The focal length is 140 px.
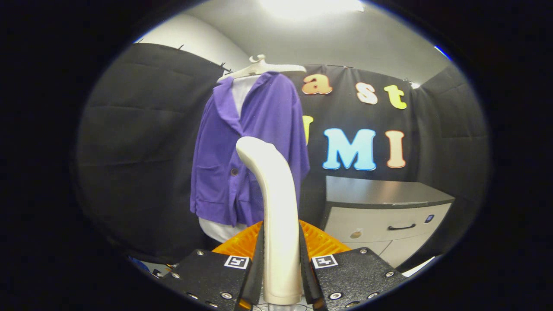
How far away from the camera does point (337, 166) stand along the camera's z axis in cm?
84.8

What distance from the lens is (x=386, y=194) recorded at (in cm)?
34.1

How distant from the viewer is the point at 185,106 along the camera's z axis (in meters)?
0.801

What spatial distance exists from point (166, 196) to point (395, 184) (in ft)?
4.336

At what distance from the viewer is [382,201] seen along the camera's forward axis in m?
0.286

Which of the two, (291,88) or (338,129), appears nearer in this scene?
(291,88)

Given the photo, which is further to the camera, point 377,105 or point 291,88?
point 377,105

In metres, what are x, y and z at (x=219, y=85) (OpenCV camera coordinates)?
(-0.213, -0.299, 0.391)

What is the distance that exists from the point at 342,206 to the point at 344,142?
65.8cm

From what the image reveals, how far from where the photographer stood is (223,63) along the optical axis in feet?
3.717

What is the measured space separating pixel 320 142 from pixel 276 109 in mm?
577

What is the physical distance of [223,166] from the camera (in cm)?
40.0

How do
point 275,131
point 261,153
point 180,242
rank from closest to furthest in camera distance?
point 261,153 < point 275,131 < point 180,242

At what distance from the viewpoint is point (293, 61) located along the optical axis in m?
2.232

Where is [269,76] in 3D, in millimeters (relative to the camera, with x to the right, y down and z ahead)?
(-37, -306, 369)

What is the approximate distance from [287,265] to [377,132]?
101.4cm

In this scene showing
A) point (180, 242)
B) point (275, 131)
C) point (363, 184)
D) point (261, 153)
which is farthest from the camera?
point (180, 242)

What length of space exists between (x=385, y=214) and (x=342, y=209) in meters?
0.131

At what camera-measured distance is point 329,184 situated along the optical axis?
458 mm

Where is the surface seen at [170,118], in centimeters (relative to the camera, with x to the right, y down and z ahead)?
(-74.3, -33.1, 69.1)

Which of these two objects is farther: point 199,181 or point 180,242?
point 180,242

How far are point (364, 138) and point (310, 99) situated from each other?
494 mm

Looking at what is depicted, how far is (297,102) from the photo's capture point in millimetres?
399
